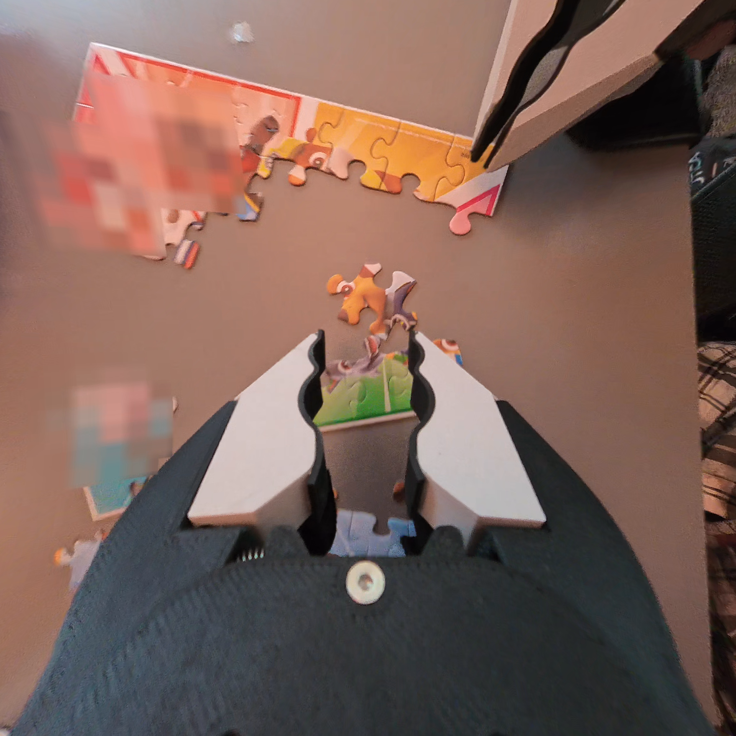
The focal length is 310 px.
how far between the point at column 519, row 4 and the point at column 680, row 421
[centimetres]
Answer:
20.7
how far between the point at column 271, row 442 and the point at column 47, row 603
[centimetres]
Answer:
26.8
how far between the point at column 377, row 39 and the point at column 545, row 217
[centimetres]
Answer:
14.0
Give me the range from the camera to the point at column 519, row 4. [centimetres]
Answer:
11.4
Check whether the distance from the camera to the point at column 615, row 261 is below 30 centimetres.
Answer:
Yes.
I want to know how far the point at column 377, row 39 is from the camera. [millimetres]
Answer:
177
